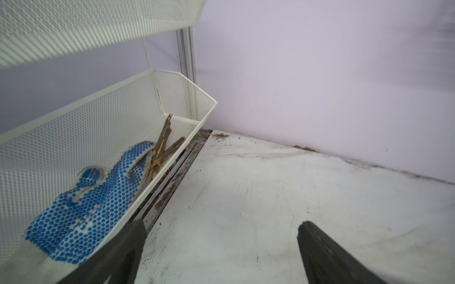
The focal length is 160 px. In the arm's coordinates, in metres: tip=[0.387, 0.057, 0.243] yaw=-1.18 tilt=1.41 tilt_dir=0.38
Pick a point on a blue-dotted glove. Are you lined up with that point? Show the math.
Blue-dotted glove: pixel (86, 204)
Spot straight below the gripper: below the image
Error right in the image: about -0.170 m
Error up in the image: about 0.071 m
Image right, in the arm's axes = (cos(yaw), sin(yaw)) = (cos(-1.18), sin(-1.18)) = (0.381, -0.925)
Image up, in the arm's axes = (-sin(yaw), cos(yaw)) = (0.925, 0.381)
Move = error right * image right + error up * image up = -0.170 * (0.381, -0.925) + 0.071 * (0.925, 0.381) = (0.001, 0.184) m
Target = tip + move = (0.387, 0.057) + (0.001, 0.184) = (0.388, 0.241) m
Distance to move = sqrt(0.001^2 + 0.184^2) = 0.184 m
Lined up (within 0.02 m)? 0.184 >= 0.02, so no
